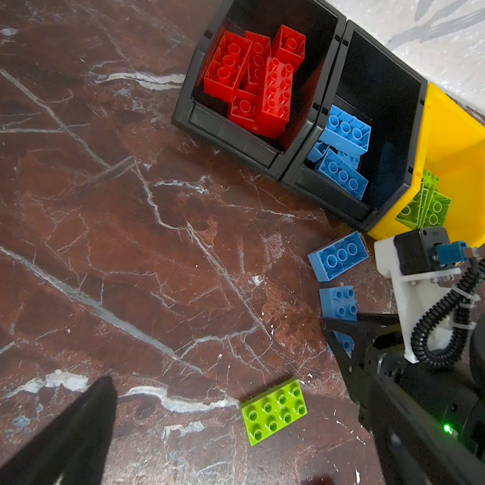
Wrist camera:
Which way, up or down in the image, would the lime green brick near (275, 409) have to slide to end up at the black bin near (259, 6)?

up

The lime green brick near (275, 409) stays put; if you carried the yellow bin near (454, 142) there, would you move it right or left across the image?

left

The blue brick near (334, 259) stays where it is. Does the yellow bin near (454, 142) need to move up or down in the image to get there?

down

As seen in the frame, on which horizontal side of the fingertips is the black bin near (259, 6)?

right

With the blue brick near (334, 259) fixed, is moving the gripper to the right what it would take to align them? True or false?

true

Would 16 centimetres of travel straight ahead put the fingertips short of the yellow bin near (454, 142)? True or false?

true

